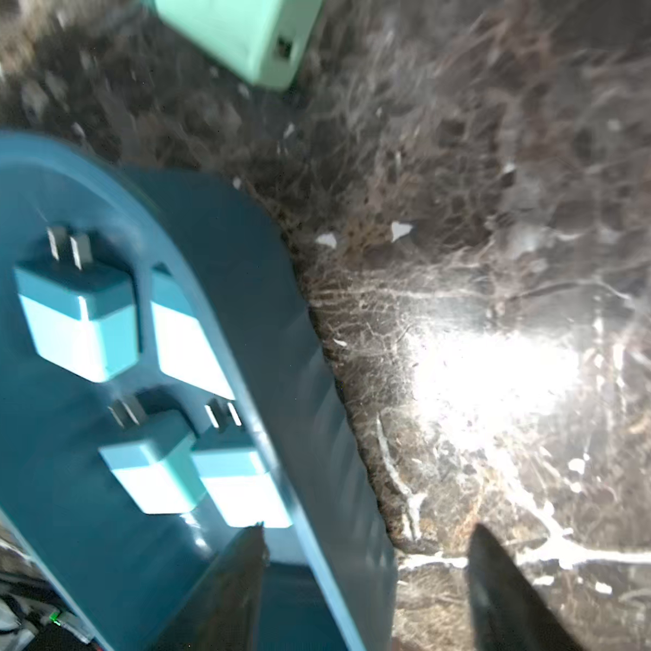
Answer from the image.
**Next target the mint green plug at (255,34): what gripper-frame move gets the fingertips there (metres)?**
left: 0.029 meters / up: 0.110 meters / forward: 0.056 meters

